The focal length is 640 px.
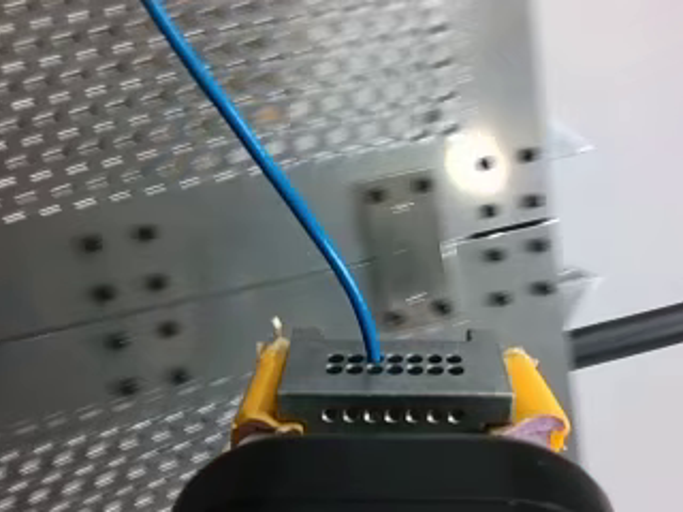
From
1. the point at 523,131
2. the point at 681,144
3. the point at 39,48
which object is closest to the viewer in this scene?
the point at 39,48

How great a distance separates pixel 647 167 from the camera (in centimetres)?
44.3

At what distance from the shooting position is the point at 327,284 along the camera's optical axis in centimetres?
41.1

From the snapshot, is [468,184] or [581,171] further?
[581,171]

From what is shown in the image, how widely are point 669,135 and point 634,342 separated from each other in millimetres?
153

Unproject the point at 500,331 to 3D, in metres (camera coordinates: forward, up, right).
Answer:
(0.427, -0.051, 0.107)

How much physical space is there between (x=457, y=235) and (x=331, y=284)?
88 mm

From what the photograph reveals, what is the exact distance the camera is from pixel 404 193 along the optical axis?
1.321ft

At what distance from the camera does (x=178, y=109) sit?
387 mm

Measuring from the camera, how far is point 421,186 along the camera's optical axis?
1.321 ft

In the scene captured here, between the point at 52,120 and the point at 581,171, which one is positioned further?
the point at 581,171

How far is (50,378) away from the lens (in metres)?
0.403

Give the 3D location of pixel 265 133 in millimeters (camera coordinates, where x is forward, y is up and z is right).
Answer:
(394, 74, -45)

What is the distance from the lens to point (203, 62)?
384mm

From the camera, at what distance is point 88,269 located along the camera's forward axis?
39.5 centimetres

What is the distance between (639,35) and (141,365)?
38.0 cm

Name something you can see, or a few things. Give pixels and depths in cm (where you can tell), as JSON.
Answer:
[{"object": "thin blue cable", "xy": [276, 178]}, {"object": "perforated metal worktop", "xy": [39, 105], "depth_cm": 38.0}, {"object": "dark grey rectangular connector", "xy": [395, 378]}]

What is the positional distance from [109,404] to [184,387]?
46mm
